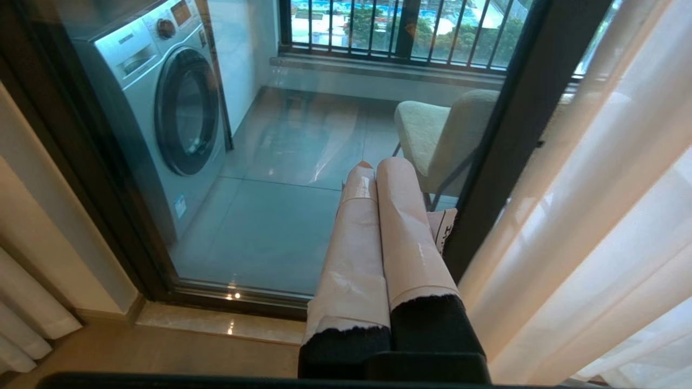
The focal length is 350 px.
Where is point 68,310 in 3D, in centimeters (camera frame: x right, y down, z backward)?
(-92.3, 37.7, -112.8)

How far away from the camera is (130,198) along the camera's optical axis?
0.894 metres

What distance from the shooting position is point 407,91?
2.175 ft

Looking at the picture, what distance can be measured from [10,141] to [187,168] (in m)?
0.331

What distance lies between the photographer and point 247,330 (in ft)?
3.976

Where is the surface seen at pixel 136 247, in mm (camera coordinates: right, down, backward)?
(-622, 149, -1009)

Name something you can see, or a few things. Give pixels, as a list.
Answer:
- sheer curtain [605, 216]

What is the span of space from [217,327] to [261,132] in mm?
799

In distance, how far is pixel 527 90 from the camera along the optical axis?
0.602 m

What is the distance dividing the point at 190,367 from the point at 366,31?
1139 millimetres

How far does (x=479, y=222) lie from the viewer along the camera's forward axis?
2.746ft

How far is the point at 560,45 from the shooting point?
1.791 ft

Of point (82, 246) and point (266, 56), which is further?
point (82, 246)

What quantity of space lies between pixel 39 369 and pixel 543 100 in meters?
1.609

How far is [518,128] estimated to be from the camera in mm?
653

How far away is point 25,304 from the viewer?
996 millimetres

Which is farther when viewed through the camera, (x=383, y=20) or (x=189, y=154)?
(x=189, y=154)
